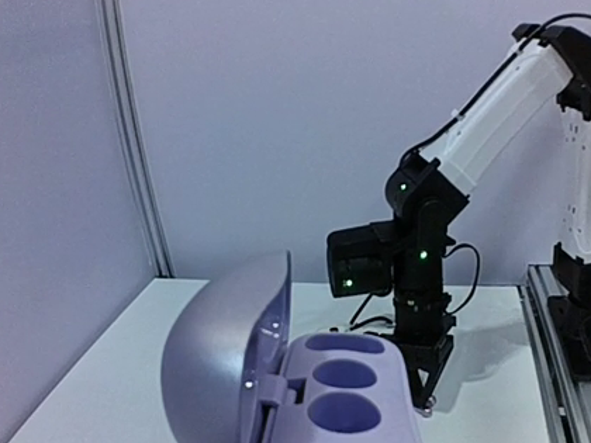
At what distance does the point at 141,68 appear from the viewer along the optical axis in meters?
0.842

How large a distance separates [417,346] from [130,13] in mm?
752

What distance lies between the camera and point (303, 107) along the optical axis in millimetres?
795

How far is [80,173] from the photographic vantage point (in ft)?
2.522

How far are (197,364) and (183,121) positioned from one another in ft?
2.743

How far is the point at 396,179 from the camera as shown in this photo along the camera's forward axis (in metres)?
0.499

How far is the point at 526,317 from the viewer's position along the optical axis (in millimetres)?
673

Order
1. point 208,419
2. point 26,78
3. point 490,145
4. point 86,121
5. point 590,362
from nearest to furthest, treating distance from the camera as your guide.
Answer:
point 208,419 < point 490,145 < point 590,362 < point 26,78 < point 86,121

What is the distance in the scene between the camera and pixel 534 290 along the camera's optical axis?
737 mm

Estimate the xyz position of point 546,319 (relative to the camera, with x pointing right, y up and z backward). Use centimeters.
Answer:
(38.2, -14.8, -65.0)

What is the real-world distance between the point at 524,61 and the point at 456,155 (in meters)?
0.123

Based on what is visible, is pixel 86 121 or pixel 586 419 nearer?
pixel 586 419

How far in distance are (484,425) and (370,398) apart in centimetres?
50.5

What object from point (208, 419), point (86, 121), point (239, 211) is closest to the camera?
point (208, 419)

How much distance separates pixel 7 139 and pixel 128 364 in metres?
0.385

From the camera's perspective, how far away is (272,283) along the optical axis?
96 millimetres

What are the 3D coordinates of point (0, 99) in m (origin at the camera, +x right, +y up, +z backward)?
(-0.422, 0.177, -0.584)

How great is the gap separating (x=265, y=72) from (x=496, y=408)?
0.627 metres

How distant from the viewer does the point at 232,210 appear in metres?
0.910

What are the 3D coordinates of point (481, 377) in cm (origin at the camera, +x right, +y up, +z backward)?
(24.3, -20.5, -57.2)

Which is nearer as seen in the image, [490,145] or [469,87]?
[490,145]

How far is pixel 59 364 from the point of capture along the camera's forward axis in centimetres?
69.0

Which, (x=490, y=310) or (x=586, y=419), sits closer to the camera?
(x=586, y=419)
